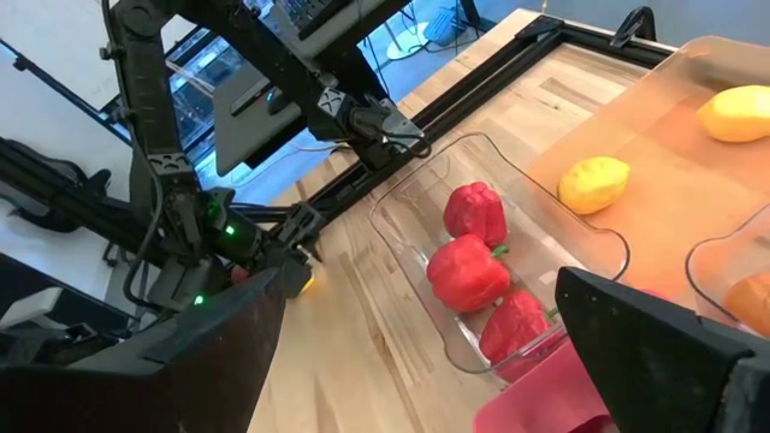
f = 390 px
> Cutting the photo along a vertical line between the red pepper at column 469, row 277 and the bumpy yellow lemon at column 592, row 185, which half, right or left, would the bumpy yellow lemon end up in?
Right
> Splitting the photo down the middle, which half would be wrong to throw away if the bumpy yellow lemon is needed, left or right?
Right
> Ranked by vertical place in the image, with rank 1 nearest the top edge, which of the bumpy yellow lemon or the red pepper at column 469, row 277 has the lower-numbered rank?
The bumpy yellow lemon
